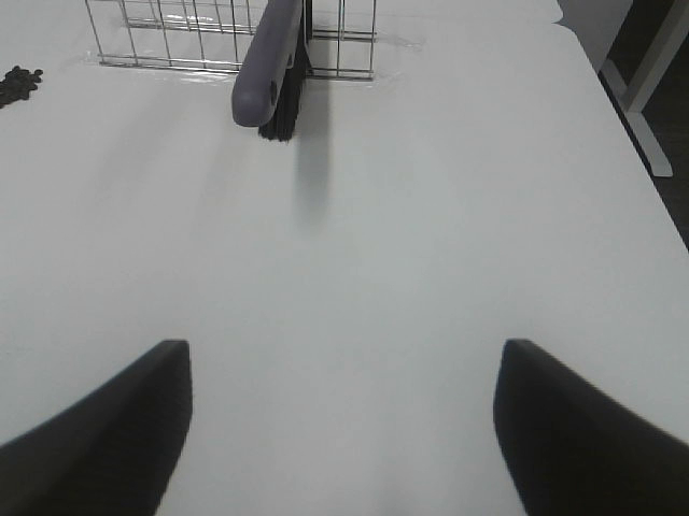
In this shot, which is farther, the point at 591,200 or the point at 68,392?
the point at 591,200

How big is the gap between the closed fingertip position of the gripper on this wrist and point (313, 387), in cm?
25.1

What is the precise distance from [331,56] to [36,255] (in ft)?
1.239

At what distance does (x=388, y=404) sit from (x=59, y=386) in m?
0.216

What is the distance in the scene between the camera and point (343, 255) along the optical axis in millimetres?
436

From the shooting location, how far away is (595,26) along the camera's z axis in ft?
3.883

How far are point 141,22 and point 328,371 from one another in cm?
51.6

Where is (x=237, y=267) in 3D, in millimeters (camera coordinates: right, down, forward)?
(-84, 22, 425)

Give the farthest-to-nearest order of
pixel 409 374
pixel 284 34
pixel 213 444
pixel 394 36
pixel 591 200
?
pixel 394 36 > pixel 591 200 > pixel 284 34 > pixel 409 374 > pixel 213 444

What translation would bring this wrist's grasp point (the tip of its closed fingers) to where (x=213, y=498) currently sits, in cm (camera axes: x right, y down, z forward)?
(-7.6, 11.9, 19.5)

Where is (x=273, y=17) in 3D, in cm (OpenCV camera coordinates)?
(-5.7, -17.9, 43.7)

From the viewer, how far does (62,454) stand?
7.3cm

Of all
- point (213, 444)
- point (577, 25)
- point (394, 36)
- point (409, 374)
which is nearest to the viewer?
point (213, 444)

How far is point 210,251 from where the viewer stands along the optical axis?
43.5 cm

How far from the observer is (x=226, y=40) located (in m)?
0.642

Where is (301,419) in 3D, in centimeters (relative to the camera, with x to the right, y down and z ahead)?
(-2.7, 11.6, 34.7)

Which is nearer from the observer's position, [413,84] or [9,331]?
[9,331]

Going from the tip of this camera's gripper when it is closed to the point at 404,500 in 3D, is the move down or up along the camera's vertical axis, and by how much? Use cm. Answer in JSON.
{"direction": "down", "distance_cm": 12.2}

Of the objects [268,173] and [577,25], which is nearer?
[268,173]

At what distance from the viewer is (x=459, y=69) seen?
2.029ft

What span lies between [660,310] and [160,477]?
415mm

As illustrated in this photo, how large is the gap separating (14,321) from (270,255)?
0.614ft

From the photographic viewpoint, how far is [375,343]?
0.385 metres

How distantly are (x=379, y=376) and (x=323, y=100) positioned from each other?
0.320m

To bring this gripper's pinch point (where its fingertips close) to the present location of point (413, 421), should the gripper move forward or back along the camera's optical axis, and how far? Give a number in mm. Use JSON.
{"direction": "forward", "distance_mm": 228}

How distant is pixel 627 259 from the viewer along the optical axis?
17.49 inches

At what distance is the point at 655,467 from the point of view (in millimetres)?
71
